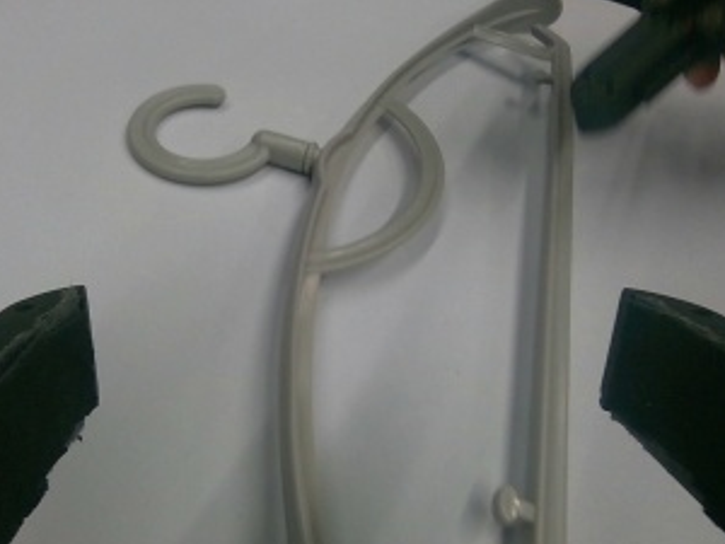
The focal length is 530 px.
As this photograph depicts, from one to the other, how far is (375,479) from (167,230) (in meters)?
0.116

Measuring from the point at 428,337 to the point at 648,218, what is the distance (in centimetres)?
14.0

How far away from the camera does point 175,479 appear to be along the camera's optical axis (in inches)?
5.51

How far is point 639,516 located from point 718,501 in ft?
0.338

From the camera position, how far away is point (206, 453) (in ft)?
0.480

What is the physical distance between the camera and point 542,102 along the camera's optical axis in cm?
31.2

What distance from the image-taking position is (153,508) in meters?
0.134

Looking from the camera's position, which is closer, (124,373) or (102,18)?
(124,373)

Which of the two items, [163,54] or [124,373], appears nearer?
[124,373]

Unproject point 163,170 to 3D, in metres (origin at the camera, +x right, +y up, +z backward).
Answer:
(-0.083, 0.042, -0.210)

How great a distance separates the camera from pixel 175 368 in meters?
0.160

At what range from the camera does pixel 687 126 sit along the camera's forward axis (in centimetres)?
32.6

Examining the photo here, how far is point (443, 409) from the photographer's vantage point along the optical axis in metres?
0.174

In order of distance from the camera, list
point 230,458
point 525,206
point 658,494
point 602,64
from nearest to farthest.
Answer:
point 230,458, point 658,494, point 602,64, point 525,206

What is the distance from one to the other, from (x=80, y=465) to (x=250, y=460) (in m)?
0.046

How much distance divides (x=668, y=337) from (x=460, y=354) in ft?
0.348

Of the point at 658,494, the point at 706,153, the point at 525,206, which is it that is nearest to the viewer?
the point at 658,494

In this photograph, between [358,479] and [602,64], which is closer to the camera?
[358,479]

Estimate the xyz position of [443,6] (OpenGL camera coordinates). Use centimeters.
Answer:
(5.5, 18.3, -36.8)

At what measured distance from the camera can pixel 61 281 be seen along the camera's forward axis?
170 mm

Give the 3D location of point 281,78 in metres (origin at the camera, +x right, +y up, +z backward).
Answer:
(-0.043, 0.102, -0.274)

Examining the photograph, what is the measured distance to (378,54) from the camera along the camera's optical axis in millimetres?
310

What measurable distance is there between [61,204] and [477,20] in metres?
0.288
